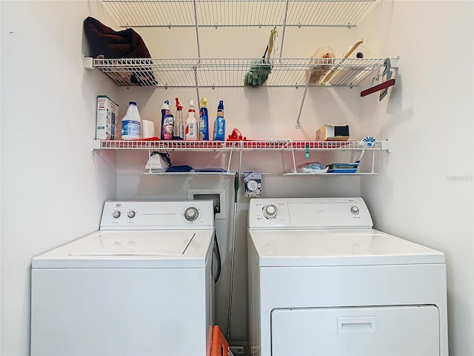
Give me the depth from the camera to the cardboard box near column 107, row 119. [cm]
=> 153
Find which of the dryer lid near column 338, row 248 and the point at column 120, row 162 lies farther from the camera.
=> point at column 120, row 162
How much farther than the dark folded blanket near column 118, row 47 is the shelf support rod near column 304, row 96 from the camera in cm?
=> 25
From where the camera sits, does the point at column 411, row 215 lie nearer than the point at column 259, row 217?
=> yes
